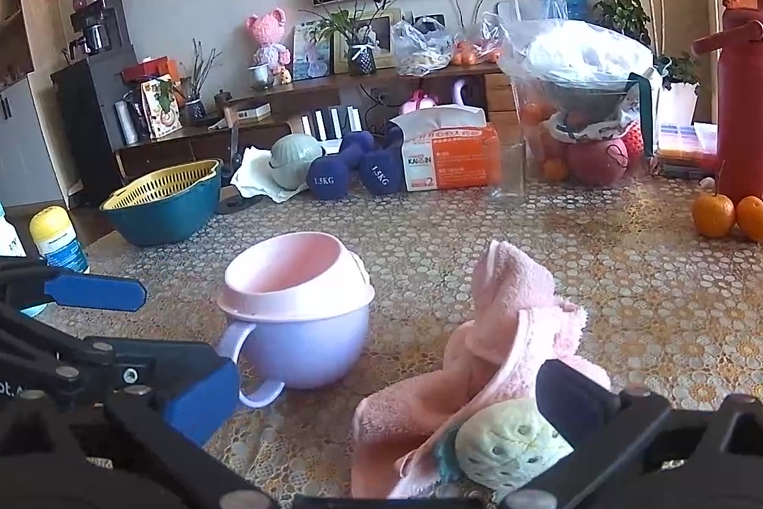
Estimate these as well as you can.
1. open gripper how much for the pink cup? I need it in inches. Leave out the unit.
4.1
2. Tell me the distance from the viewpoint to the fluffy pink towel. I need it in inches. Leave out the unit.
9.6
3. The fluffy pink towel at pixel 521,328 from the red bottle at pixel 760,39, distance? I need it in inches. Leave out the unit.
16.4
